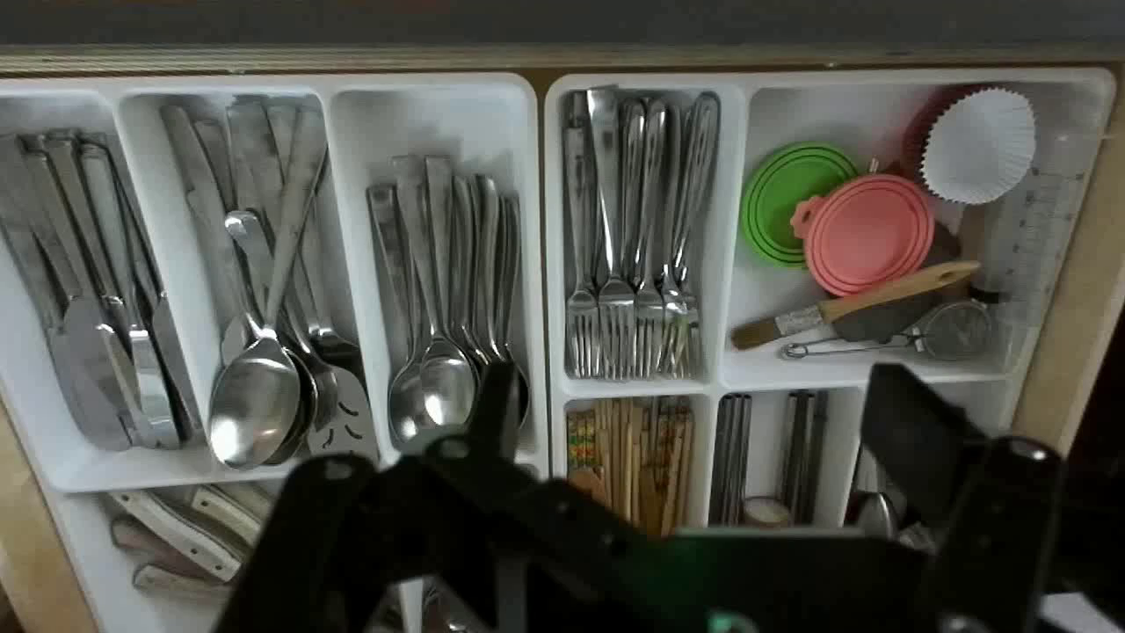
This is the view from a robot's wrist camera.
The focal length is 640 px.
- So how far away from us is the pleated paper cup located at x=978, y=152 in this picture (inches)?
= 16.4
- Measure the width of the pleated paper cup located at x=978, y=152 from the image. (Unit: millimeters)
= 71
